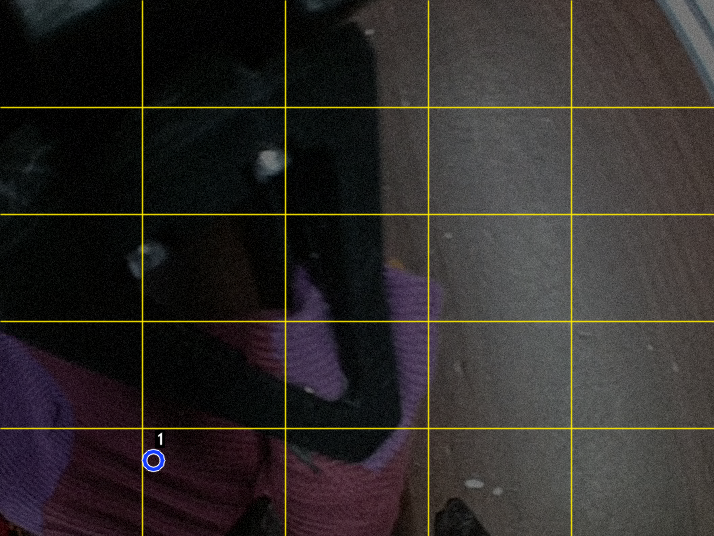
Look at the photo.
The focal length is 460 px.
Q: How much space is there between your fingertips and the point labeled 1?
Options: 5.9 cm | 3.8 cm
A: 5.9 cm
